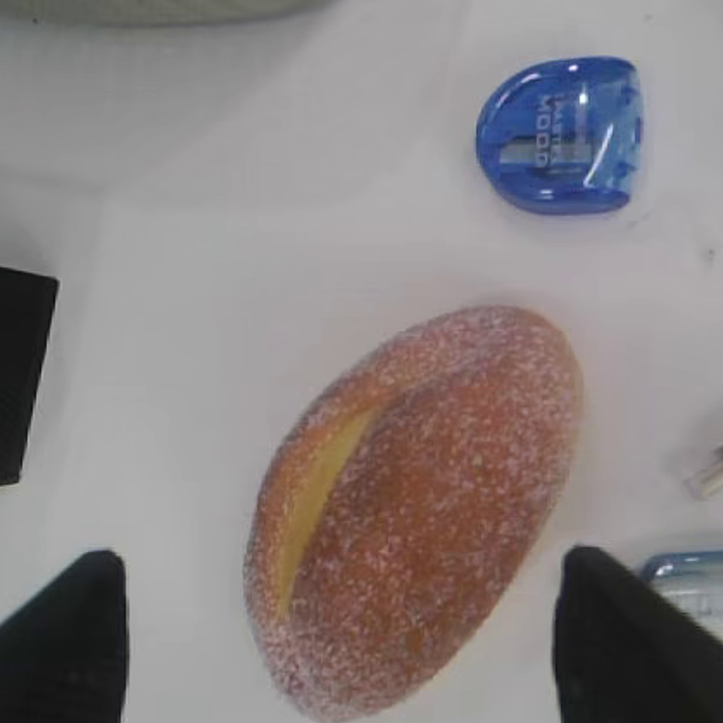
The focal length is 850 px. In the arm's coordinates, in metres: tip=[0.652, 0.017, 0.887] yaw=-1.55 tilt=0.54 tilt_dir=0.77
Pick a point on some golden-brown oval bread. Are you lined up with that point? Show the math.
Golden-brown oval bread: at (413, 487)
Going straight down, the gripper lands at: (449, 542)
Offset right in the image ≈ -0.008 m
Offset up in the image ≈ 0.012 m
Image right, in the arm's axes = (cos(yaw), sin(yaw)) = (cos(-1.55), sin(-1.55)) = (0.021, -1.000)
Image up, in the arm's axes = (-sin(yaw), cos(yaw)) = (1.000, 0.021)
Move = offset right · image right + offset up · image up = -0.008 · (0.021, -1.000) + 0.012 · (1.000, 0.021) = (0.012, 0.008) m
New position = tip + move = (0.652, 0.017) + (0.012, 0.008) = (0.664, 0.025) m
Distance to move = √(0.012² + 0.008²) = 0.014 m
Lined up (within 0.02 m)? 0.014 < 0.02, so yes
